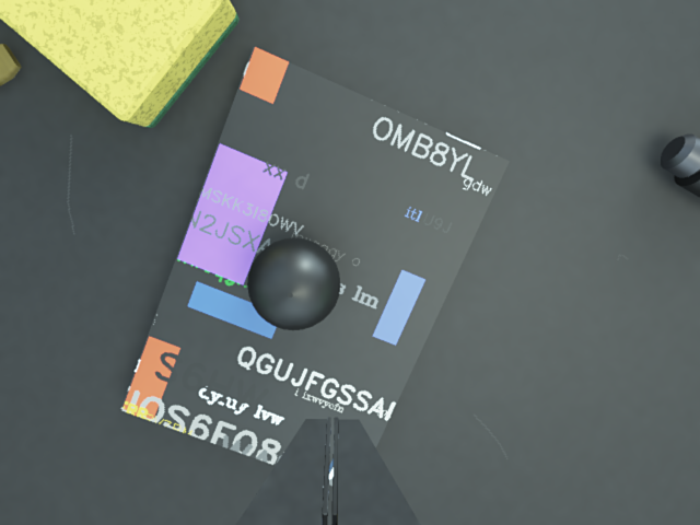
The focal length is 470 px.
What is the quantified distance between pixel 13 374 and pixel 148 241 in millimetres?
99

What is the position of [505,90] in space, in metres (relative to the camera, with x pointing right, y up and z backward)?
(0.074, 0.081, -0.222)

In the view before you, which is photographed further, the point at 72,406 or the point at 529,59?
the point at 72,406

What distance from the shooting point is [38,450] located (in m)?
0.25

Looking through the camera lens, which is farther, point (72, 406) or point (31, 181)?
point (72, 406)

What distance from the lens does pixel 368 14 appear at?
214 mm

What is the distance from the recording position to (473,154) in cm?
21.6

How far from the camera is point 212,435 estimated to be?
0.24 metres

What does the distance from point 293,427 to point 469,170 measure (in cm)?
15.2

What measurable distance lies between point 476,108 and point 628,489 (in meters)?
0.22

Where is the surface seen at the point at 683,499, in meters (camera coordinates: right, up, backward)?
(0.187, -0.133, -0.264)

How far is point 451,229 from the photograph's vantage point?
0.726 feet

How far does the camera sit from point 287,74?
0.21 meters

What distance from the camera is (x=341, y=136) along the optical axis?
8.36 inches

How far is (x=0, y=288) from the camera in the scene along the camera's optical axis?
0.23 meters

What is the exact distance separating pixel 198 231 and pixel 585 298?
0.20 m
